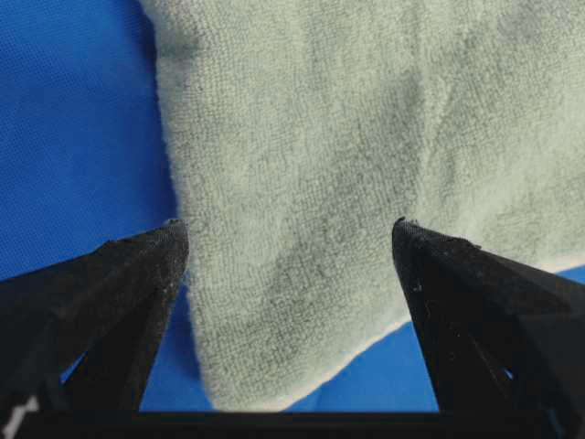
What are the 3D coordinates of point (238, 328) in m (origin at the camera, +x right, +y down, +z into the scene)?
(-0.019, 0.050, 0.259)

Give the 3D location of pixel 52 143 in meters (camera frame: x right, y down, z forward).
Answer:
(-0.100, -0.032, 0.253)

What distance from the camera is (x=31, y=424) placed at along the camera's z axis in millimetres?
83

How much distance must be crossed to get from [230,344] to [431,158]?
0.128 meters

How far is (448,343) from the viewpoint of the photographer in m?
0.133

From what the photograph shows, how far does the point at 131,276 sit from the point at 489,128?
0.706ft

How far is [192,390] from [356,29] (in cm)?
18.7

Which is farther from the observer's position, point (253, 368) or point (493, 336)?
point (253, 368)

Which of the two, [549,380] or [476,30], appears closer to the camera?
[549,380]

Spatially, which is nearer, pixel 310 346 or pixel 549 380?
pixel 549 380

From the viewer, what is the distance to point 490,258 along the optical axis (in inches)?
4.96

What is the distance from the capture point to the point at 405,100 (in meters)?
0.278

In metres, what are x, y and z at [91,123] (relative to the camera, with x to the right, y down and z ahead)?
(-0.083, -0.040, 0.254)

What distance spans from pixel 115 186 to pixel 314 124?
0.094 meters

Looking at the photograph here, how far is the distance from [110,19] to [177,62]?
0.035m

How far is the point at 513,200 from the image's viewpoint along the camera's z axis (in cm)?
29.2

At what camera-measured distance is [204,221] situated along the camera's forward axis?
0.831 feet

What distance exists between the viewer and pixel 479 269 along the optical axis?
0.385 feet

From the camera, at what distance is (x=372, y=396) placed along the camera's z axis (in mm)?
295

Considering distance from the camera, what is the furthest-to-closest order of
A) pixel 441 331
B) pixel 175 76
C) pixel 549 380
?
1. pixel 175 76
2. pixel 441 331
3. pixel 549 380

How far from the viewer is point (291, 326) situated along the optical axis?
0.264 m

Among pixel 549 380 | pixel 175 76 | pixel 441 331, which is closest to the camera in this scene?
pixel 549 380
